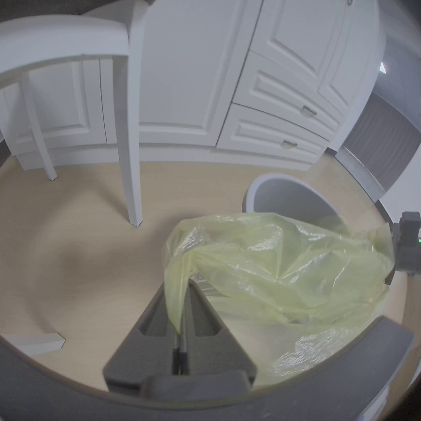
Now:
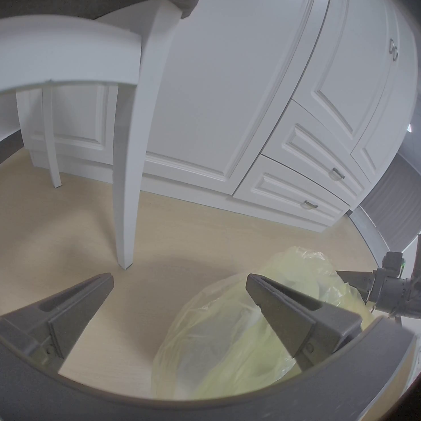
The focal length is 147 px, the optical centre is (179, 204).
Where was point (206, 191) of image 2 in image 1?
[191, 147]
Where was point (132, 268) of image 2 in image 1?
[143, 224]
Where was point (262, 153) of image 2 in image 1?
[233, 102]
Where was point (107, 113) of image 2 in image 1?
[86, 96]
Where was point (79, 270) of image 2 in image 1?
[97, 239]
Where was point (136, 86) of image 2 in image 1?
[127, 56]
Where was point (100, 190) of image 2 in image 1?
[95, 171]
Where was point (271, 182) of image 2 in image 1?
[248, 127]
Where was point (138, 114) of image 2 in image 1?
[131, 76]
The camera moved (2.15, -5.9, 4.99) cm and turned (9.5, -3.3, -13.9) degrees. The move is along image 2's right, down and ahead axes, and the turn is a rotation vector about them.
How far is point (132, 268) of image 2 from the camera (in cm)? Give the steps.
Same point in image 1: (143, 224)
Lens distortion: too large to triangulate
Estimated depth ≈ 32.4 cm
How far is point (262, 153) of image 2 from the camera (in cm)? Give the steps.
Same point in image 1: (233, 102)
Lens distortion: too large to triangulate
Estimated depth ≈ 39.9 cm
